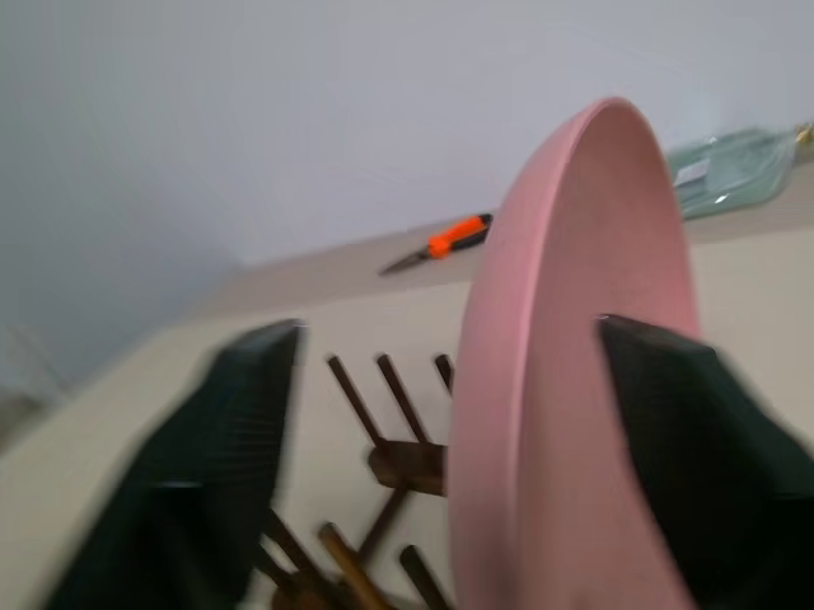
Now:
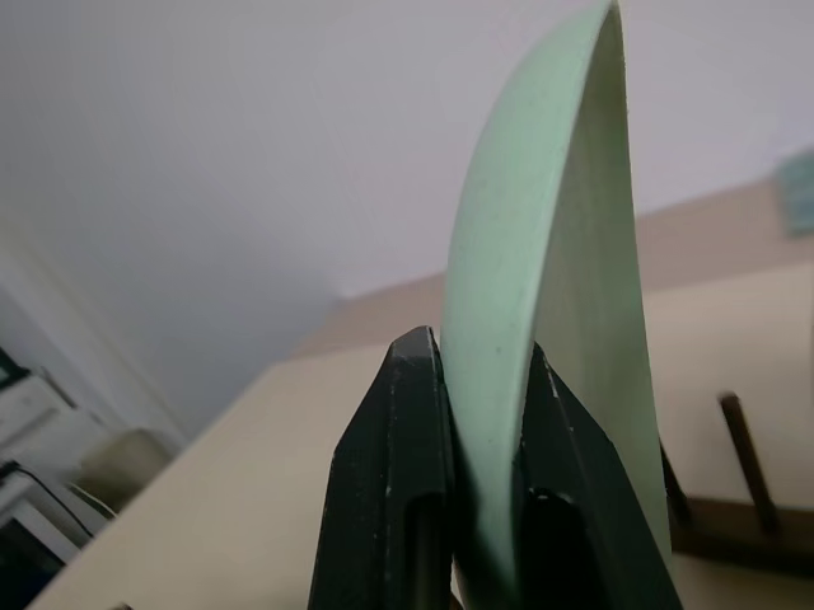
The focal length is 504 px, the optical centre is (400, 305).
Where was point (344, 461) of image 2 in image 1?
on the gripper
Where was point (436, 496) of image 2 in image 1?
on the gripper
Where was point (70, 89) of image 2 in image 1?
out of view
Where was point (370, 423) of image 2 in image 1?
on the gripper
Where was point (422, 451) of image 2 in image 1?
on the gripper
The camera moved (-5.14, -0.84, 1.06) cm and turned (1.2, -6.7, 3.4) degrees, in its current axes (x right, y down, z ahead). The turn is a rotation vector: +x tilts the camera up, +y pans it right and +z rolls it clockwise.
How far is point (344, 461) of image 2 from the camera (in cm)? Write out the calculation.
In image 1: it moves with the camera, so can't triangulate
Depth ≈ 6.2 cm
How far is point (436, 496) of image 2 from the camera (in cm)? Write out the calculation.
In image 1: it moves with the camera, so can't triangulate
Depth ≈ 5.6 cm
